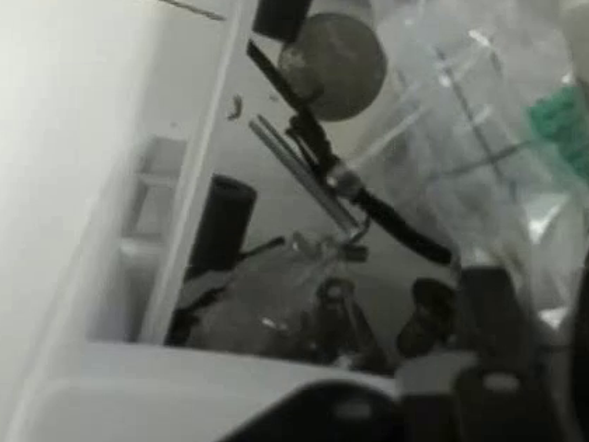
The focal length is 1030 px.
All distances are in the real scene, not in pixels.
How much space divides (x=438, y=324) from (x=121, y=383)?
0.256 ft

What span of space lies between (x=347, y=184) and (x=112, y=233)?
0.055 metres

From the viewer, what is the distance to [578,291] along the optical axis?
6.17 inches

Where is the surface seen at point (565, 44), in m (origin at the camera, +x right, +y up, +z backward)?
(0.045, 0.029, -0.172)

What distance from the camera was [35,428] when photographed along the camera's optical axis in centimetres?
16.6

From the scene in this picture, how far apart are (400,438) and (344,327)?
0.097 metres

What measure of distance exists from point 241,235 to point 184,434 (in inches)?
2.13

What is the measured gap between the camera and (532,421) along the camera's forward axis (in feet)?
0.377

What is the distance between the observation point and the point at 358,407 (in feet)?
0.387

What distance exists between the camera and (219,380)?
167mm

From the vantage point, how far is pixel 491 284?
0.518ft

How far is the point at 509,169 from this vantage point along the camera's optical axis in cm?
16.5

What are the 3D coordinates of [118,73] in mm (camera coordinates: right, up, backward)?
(-53, 44, -318)

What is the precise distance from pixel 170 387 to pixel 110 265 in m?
0.052

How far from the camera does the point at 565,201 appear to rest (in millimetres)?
164

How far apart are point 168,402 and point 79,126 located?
0.173 meters

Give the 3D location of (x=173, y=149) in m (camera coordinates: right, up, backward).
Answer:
(-0.036, 0.021, -0.308)

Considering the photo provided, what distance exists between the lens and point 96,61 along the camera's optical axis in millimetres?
317
